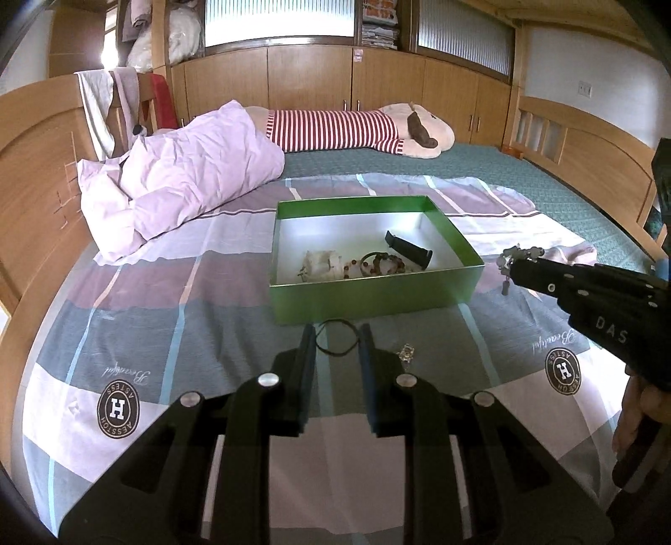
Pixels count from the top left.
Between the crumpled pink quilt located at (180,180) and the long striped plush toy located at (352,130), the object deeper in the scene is the long striped plush toy.
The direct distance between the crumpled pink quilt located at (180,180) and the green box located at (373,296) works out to 47 cm.
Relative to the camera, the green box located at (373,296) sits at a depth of 30 cm.
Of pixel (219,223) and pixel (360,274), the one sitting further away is pixel (219,223).
